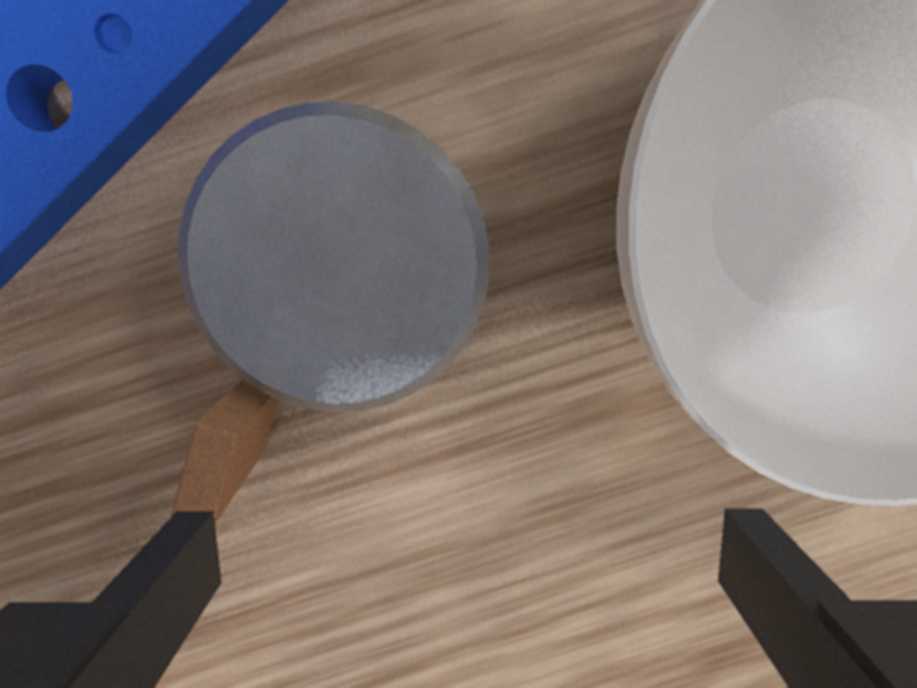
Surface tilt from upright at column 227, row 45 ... 0°
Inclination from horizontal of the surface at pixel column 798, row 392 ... 36°
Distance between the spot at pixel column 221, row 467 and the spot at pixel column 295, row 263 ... 57 millimetres
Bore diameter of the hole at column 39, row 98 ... 18 millimetres
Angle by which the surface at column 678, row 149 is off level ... 34°
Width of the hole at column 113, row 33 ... 10 millimetres
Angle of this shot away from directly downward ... 13°
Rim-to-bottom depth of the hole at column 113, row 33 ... 3 millimetres
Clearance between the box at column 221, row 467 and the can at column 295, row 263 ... 5 millimetres
